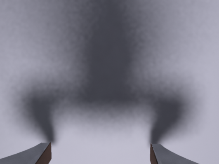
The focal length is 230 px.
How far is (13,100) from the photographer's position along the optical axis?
14.9 cm

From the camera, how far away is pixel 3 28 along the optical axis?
0.142 meters

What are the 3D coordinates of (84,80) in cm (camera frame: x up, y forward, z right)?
(0.1, 14.5, -1.6)

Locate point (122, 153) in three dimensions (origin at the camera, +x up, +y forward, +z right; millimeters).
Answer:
(-47, 152, 8)

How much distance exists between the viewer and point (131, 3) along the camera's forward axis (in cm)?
13.6

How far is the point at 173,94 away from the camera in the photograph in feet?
0.472

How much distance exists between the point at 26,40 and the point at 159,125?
0.098 m

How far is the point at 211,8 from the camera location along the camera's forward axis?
0.134 meters

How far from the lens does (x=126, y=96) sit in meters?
0.145

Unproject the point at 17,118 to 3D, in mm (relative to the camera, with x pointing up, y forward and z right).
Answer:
(-23, 151, -59)

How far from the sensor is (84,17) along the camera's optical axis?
0.138 metres

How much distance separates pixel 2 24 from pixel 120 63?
0.075m

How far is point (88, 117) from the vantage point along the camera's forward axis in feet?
0.488

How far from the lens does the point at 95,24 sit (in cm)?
13.9

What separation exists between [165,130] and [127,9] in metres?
0.079
